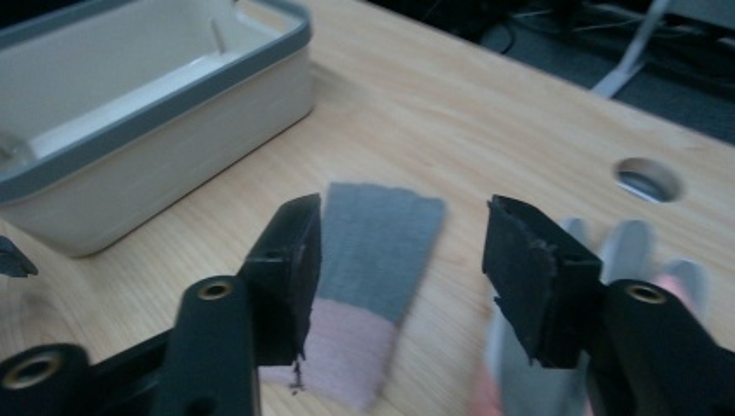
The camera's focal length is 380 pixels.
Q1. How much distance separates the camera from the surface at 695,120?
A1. 1.235 m

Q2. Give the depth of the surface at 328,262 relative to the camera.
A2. 0.252 m

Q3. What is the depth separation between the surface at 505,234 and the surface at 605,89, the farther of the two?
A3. 1.229 m

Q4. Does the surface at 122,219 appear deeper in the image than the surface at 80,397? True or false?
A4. True

